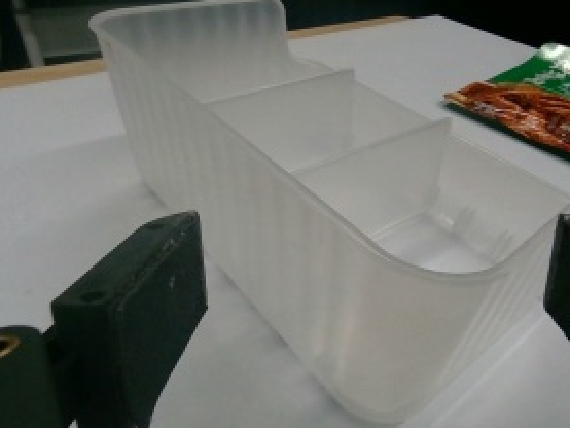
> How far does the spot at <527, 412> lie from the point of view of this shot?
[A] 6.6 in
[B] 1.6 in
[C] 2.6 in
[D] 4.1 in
[A]
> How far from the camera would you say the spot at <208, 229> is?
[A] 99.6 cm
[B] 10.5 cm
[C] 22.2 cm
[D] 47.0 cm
[C]
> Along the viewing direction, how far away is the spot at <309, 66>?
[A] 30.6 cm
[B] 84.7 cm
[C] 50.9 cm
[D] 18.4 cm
[A]
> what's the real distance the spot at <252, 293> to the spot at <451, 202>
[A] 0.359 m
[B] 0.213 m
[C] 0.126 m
[C]
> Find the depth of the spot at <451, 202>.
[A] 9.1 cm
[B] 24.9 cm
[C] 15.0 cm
[B]
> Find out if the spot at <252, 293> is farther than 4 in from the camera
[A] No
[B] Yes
[B]
